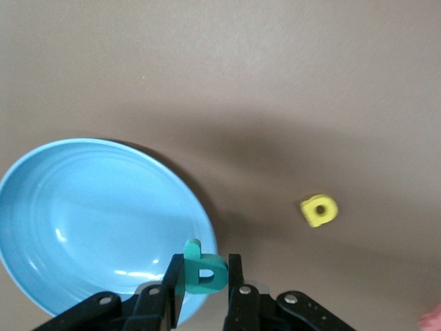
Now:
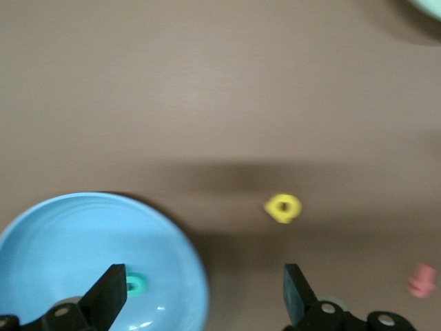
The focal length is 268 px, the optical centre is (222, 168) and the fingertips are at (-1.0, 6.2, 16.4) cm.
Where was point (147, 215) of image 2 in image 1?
[168, 180]
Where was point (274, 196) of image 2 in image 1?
[314, 196]
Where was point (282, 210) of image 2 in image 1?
[317, 213]
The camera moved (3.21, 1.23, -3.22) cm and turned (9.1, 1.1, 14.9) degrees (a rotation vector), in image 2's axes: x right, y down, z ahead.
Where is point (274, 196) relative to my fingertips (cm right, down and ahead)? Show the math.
Match in image 1: (314, 196)
Lens distortion: small
Without the rotation = (314, 196) rotated by (-9.1, -1.1, -14.9) degrees = (320, 215)
Parallax in x = 320 − 274 = 46 px
Pixels from centre = 320 − 222 = 98 px
Depth = (focal length × move right − pixels from centre × move ahead) / parallax = (268 × 3.21 − 98 × (-3.22)) / 46 = (860.28 − (-315.56)) / 46 = 1175.84 / 46 = 25.6 cm
Right of the camera = (x − centre x) × depth / focal length = (274 − 222) × 25.6 / 268 = 5.0 cm
Down from the camera = (y − centre y) × depth / focal length = (196 − 168) × 25.6 / 268 = 2.7 cm
Offset = (right, down, depth) − fingertips = (5.0, 2.7, 25.6) − (-1.0, 6.2, 16.4) = (6.0, -3.5, 9.2) cm
If I closed now, would that point be between the fingertips? no
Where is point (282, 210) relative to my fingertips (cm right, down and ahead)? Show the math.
Match in image 1: (317, 213)
Lens distortion: small
Without the rotation = (317, 213) rotated by (-9.1, -1.1, -14.9) degrees = (328, 231)
Parallax in x = 328 − 282 = 46 px
Pixels from centre = 328 − 222 = 106 px
Depth = (focal length × move right − pixels from centre × move ahead) / parallax = (268 × 3.21 − 106 × (-3.22)) / 46 = (860.28 − (-341.32)) / 46 = 1201.6 / 46 = 26.1 cm
Right of the camera = (x − centre x) × depth / focal length = (282 − 222) × 26.1 / 268 = 5.8 cm
Down from the camera = (y − centre y) × depth / focal length = (210 − 168) × 26.1 / 268 = 4.1 cm
Offset = (right, down, depth) − fingertips = (5.8, 4.1, 26.1) − (-1.0, 6.2, 16.4) = (6.8, -2.1, 9.7) cm
If I closed now, would that point be between the fingertips? no
